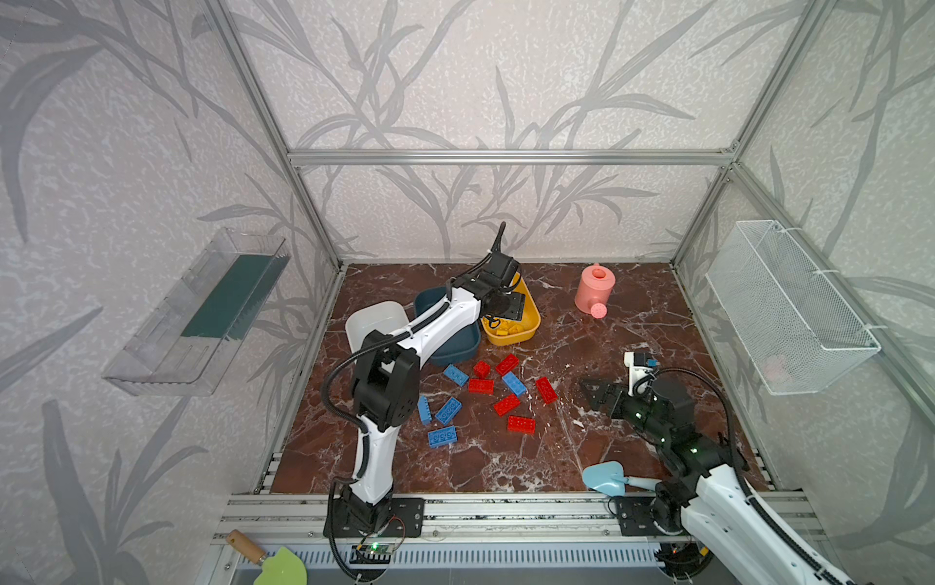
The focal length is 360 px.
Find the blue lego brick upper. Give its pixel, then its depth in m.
(458, 375), 0.959 m
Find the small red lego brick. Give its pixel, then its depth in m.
(481, 369), 0.935 m
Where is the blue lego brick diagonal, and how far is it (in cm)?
(449, 410), 88.3 cm
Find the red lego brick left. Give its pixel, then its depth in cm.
(483, 386), 92.2 cm
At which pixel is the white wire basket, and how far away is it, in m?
(794, 341), 0.778 m
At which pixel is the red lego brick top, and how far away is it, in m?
(503, 368), 0.952 m
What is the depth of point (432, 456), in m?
0.832
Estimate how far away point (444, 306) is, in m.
0.607
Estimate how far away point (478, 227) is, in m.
1.168
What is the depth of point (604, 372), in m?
0.972
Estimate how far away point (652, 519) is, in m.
0.742
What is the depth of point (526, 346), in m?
1.017
